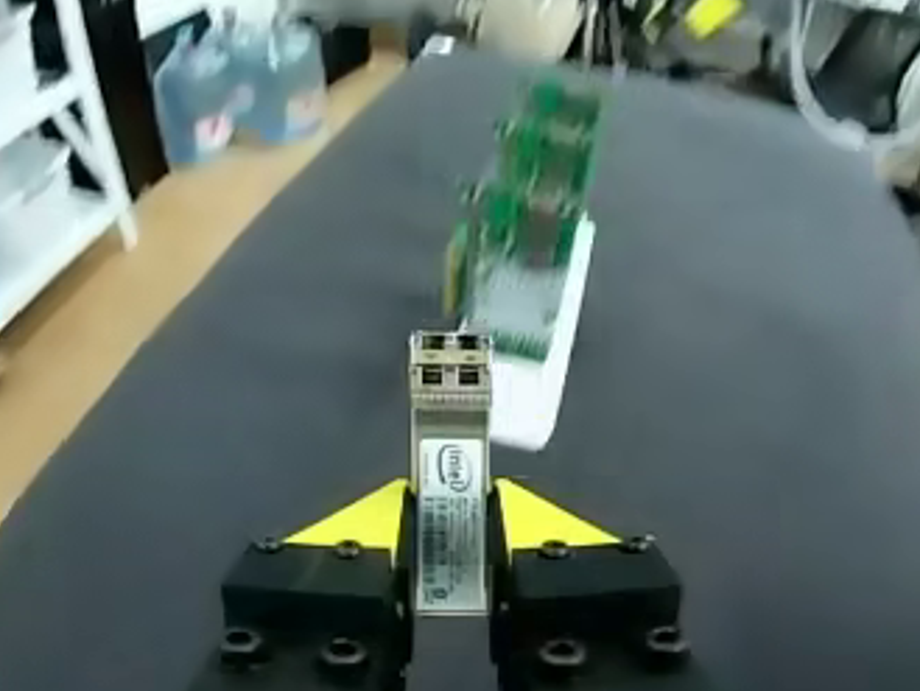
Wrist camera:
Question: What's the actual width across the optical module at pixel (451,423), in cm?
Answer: 1.6 cm

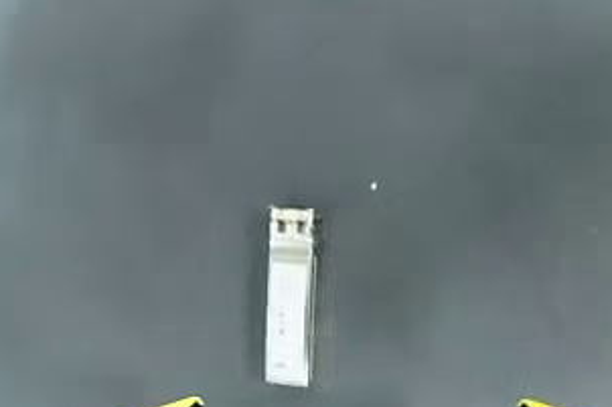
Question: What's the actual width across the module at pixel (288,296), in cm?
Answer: 1.5 cm

